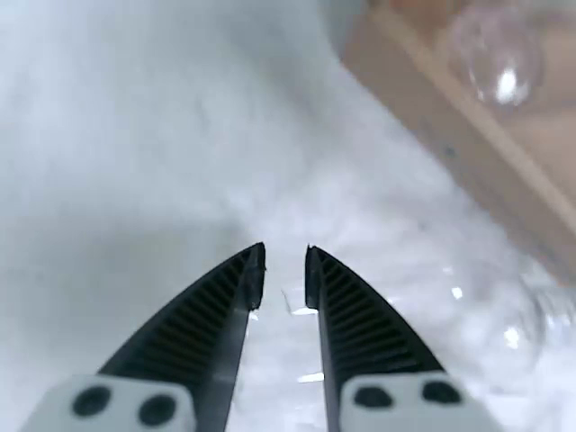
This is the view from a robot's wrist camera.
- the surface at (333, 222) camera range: 14.7 cm.
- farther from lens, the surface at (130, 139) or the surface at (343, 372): The surface at (130, 139).
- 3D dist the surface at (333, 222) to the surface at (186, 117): 6.4 cm.
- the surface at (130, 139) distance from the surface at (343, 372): 10.8 cm.
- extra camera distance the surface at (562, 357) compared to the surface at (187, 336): 6.1 cm.
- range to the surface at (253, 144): 14.4 cm.
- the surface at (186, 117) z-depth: 14.4 cm.
